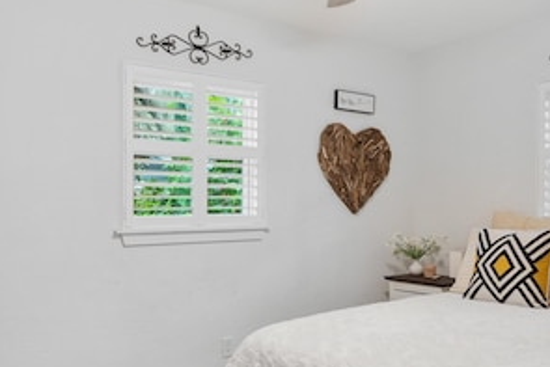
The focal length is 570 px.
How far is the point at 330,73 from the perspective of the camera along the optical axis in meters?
3.97

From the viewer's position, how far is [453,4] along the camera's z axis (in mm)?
3355

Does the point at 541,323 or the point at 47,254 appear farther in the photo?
the point at 47,254

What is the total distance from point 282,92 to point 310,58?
34 centimetres

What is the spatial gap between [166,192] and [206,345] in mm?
936

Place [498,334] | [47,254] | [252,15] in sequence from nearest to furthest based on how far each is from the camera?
[498,334]
[47,254]
[252,15]

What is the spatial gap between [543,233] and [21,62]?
9.08 feet

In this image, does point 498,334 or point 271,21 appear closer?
point 498,334

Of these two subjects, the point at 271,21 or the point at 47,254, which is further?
the point at 271,21

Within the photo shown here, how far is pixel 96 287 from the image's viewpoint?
9.81ft

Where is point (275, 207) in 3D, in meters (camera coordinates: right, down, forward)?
(0.00, 0.16, 3.67)

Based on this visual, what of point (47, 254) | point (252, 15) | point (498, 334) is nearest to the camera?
point (498, 334)

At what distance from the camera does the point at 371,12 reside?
3.50 metres

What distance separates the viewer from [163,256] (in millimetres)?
3217

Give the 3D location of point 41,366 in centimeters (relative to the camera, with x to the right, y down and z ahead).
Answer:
(-116, 91, 282)

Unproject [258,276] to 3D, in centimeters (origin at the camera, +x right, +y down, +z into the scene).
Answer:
(-10, 59, 357)

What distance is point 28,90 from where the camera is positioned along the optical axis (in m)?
2.83

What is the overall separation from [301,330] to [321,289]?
62.6 inches

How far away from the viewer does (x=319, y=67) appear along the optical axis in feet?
12.8

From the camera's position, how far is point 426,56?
436cm

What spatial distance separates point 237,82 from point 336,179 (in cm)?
98

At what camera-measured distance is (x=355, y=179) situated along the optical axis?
13.2 ft

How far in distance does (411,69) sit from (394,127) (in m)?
0.51
